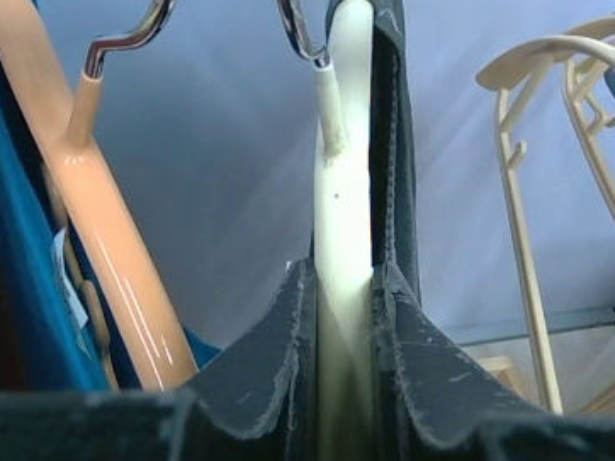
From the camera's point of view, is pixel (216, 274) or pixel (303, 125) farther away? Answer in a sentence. The more distant is pixel (216, 274).
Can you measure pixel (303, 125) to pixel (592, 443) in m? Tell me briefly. Estimated: 0.489 m.
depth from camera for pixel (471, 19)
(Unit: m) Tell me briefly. Close to 0.459 m.
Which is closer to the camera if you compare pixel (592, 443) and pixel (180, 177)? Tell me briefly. Looks like pixel (592, 443).
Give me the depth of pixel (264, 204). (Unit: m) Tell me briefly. About 0.566 m.
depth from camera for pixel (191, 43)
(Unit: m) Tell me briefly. Around 0.437 m.
